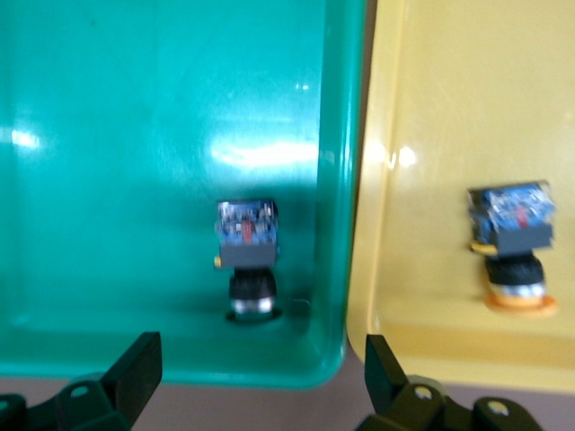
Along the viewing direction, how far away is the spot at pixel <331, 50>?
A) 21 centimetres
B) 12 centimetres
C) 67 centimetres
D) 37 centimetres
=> A) 21 centimetres
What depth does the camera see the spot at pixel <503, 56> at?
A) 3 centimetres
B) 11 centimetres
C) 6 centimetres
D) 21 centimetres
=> D) 21 centimetres
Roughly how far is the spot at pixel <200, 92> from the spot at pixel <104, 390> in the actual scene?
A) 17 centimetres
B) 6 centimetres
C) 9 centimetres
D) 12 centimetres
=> A) 17 centimetres
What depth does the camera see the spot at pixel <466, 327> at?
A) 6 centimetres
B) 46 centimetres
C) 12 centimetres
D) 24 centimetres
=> D) 24 centimetres
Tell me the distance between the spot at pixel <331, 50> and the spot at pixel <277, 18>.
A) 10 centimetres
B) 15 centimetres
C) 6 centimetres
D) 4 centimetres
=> D) 4 centimetres
